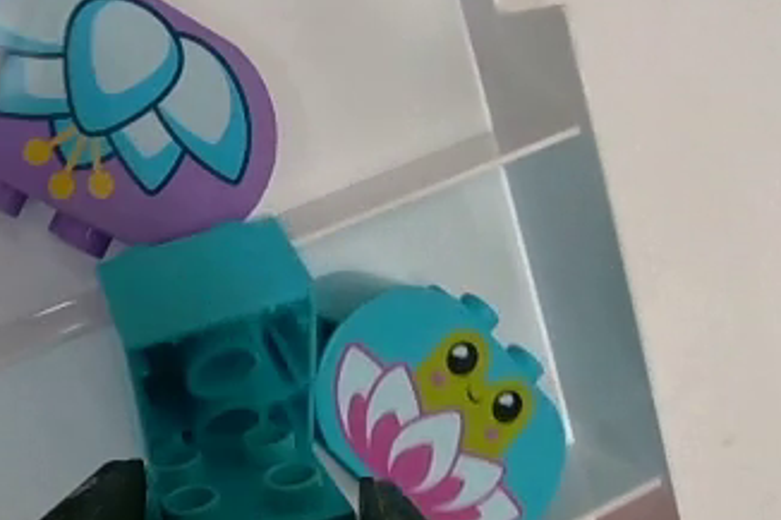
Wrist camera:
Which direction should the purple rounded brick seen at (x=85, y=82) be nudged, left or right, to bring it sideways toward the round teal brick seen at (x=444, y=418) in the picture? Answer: right
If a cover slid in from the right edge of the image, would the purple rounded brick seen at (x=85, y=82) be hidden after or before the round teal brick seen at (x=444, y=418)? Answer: after
